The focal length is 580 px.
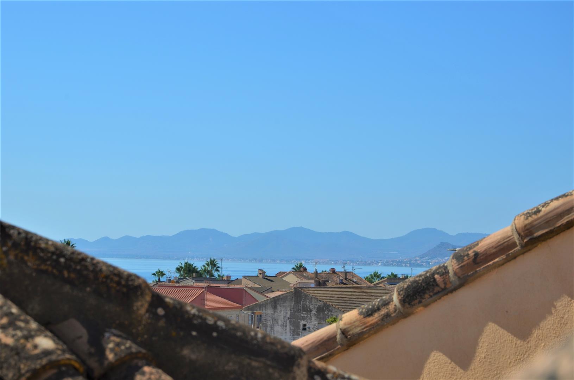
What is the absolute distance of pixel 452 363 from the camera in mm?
4145

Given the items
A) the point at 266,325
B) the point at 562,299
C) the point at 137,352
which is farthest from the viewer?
the point at 266,325

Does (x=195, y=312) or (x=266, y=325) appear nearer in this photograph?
(x=195, y=312)

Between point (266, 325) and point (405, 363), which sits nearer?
point (405, 363)

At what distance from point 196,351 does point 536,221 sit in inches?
101

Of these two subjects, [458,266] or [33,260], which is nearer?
[33,260]

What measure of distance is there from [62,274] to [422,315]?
2.76 m

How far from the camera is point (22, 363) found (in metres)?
2.08

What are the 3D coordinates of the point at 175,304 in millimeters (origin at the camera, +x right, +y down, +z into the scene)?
(-511, 526, 2668)

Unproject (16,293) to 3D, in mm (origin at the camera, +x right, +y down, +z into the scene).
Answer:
(-1141, 436, 2443)

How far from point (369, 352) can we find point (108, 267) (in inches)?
100

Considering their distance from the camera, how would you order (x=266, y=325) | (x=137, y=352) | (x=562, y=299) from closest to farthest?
(x=137, y=352) → (x=562, y=299) → (x=266, y=325)

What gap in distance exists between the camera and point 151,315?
8.55 feet

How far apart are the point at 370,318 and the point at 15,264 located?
2774mm

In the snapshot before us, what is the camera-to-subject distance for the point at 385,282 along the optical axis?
77.2 m

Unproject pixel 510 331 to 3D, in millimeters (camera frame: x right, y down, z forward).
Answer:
(1533, 971, 3988)

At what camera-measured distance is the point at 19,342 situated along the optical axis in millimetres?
2160

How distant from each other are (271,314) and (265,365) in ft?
122

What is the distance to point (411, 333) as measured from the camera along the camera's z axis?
4355 mm

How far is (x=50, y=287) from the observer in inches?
97.5

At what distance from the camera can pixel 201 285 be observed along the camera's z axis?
51406 millimetres

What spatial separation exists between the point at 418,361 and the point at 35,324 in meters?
2.90

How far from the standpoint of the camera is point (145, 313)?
8.51ft
